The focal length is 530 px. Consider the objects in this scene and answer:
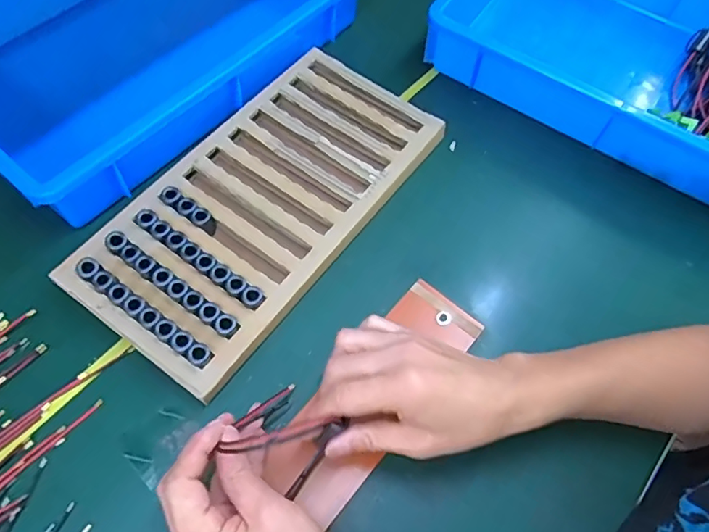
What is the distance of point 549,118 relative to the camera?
0.561m

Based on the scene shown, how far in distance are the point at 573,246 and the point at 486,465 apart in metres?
0.231

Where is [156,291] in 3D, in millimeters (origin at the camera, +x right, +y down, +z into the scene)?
(-165, 21, 444)

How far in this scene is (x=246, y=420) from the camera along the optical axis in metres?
0.376

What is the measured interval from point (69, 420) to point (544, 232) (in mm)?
453

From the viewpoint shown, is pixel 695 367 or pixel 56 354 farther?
pixel 56 354

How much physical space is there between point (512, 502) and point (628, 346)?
150 mm

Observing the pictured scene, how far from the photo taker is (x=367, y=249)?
486mm

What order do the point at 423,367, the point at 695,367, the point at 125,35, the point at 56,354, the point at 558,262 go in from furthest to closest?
the point at 125,35, the point at 558,262, the point at 56,354, the point at 695,367, the point at 423,367

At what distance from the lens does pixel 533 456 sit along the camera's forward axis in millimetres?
426

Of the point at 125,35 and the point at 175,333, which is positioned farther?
the point at 125,35

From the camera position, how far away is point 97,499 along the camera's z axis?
0.390 m

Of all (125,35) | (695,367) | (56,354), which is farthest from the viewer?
(125,35)

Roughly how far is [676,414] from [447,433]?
7.12 inches

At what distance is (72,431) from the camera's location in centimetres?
41.1

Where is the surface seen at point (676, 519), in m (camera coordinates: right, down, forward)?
(0.203, 0.159, 0.335)

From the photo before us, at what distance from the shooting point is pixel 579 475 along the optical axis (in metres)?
0.416

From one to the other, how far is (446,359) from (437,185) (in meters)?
0.222

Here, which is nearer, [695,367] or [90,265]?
[695,367]

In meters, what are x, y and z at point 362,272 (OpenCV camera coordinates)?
(0.007, 0.006, 0.479)

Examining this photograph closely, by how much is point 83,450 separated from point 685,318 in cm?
52.4

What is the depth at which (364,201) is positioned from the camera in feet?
1.638

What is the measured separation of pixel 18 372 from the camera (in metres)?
0.425
